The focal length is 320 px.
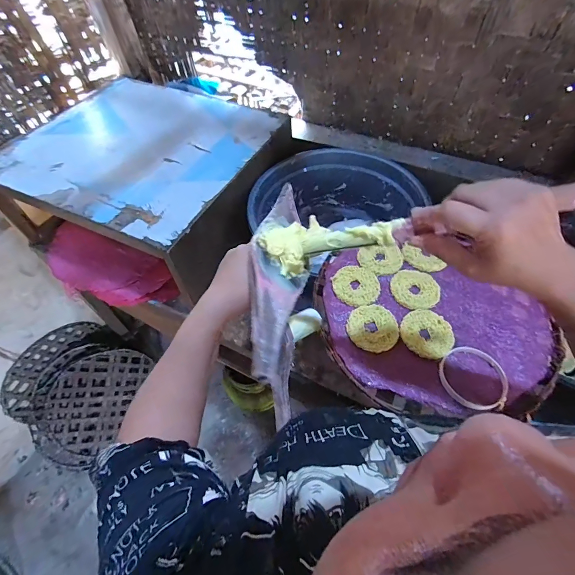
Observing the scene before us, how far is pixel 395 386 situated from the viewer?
0.462 metres

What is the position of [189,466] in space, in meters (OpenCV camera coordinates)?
(-0.088, 0.161, 0.293)

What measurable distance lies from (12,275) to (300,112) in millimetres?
1082

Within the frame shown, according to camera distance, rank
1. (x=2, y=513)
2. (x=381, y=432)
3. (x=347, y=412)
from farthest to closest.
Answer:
(x=2, y=513)
(x=347, y=412)
(x=381, y=432)

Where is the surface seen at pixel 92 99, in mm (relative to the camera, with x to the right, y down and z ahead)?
(-570, -551, 952)

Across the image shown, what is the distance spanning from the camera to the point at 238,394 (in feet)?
4.041

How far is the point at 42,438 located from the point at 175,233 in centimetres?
112.2

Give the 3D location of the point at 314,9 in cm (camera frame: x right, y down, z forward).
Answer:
(7.0, -72.1, 84.4)

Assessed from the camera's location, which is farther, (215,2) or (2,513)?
(2,513)

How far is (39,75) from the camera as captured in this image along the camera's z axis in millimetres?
1021

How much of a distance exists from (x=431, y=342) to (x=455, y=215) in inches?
11.63

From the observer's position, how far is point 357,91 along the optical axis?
0.945 metres

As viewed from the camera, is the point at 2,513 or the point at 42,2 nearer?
the point at 42,2

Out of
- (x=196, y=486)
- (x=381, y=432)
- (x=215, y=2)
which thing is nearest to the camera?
(x=196, y=486)

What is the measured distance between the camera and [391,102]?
92.4 centimetres

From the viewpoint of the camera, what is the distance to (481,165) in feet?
3.083

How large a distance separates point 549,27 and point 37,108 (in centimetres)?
139.2

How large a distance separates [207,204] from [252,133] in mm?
267

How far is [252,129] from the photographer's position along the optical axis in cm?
81.9

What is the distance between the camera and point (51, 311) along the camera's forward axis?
117.4 centimetres

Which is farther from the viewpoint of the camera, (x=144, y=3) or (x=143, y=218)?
(x=144, y=3)

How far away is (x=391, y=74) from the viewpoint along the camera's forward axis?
866 mm

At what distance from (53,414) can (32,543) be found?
1.493ft
